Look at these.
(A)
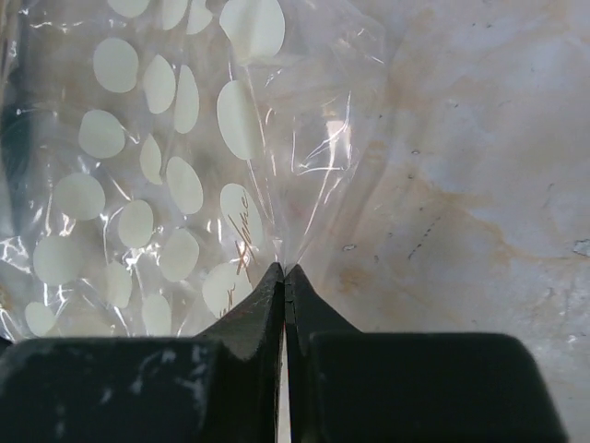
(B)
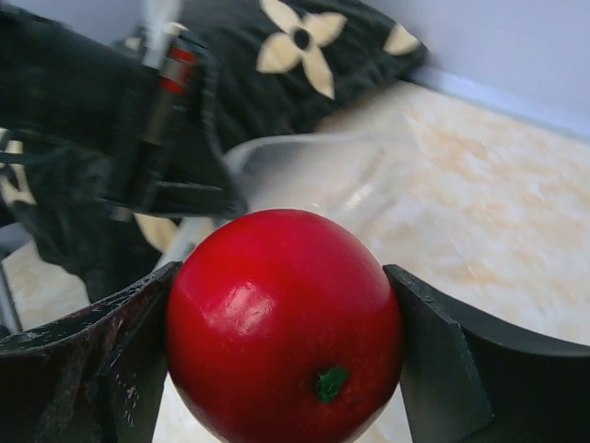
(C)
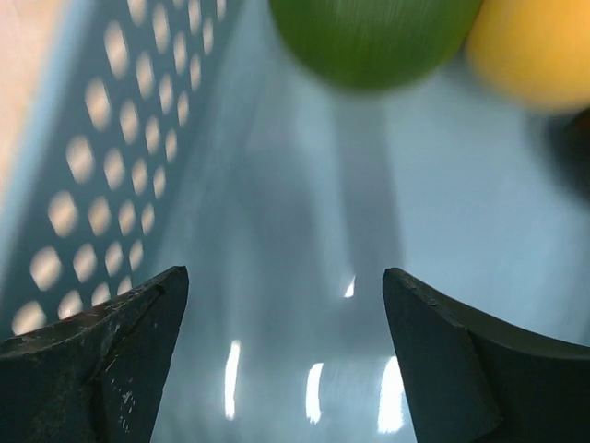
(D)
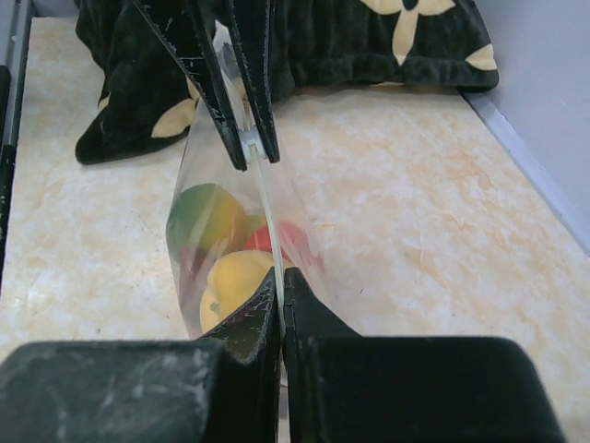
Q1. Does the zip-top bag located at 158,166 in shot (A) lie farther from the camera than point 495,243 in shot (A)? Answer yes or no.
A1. yes

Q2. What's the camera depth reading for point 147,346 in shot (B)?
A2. approx. 10.8 centimeters

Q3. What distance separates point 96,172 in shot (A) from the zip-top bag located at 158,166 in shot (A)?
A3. approx. 5.4 centimeters

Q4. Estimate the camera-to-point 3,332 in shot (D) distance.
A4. approx. 33.1 centimeters

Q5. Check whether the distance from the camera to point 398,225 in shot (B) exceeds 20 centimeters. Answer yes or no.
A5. yes

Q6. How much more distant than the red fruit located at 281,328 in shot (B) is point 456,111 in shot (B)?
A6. approx. 46.5 centimeters

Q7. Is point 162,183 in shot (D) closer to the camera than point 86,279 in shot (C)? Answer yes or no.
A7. no

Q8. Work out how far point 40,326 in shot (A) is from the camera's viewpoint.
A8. approx. 24.8 centimeters

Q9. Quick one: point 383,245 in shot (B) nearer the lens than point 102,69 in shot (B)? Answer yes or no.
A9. no

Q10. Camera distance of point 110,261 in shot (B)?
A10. approx. 40.4 centimeters

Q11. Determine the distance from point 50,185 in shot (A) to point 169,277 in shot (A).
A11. approx. 11.6 centimeters

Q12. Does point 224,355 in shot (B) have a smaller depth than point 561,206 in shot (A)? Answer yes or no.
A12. yes

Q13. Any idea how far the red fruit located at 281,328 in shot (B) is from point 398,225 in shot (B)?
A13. approx. 39.3 centimeters

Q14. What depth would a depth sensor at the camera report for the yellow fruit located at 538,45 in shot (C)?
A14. approx. 11.9 centimeters

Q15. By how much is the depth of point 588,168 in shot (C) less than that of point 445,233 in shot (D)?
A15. 33.0 centimeters

